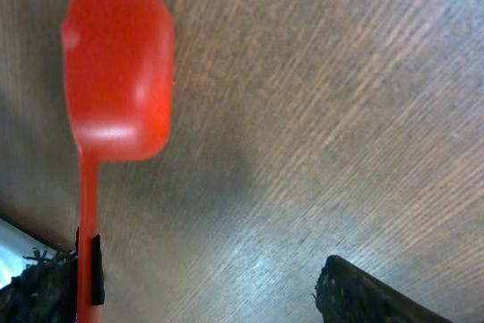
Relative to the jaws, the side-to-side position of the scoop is 3.1 centimeters to the left.
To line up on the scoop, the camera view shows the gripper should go up.
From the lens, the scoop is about 9.2 centimeters away.
